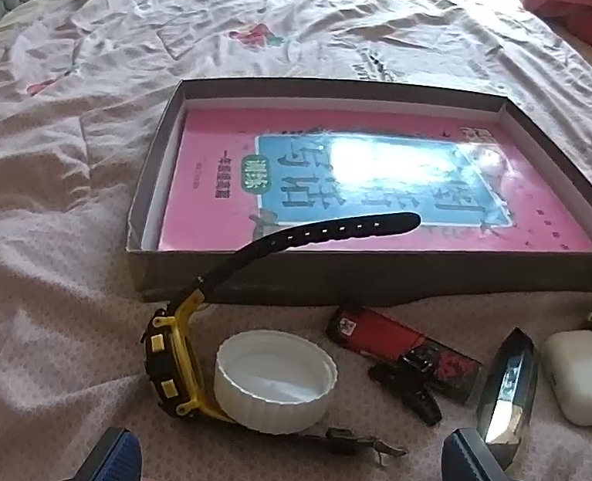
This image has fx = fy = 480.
(1) Which lies at the greater depth: point (520,66) or point (431,439)?
Solution: Point (520,66)
(2) the depth at point (207,465), in mm? Roughly is fine.
Solution: 172mm
(3) Tell me the distance from the viewpoint to point (123,59). Report lengths in mm. Roughly is fine.
Solution: 488mm
(4) I want the depth gap: how far behind point (515,289) is point (209,42), in mm? Roughly is fine.
Solution: 291mm
(5) Estimate depth: point (241,424). Report lengths in mm. Roughly is fine.
Solution: 174mm
(6) Please give distance of point (431,439) from point (123,59). Report lengths in mm. Roughly is fine.
Solution: 490mm
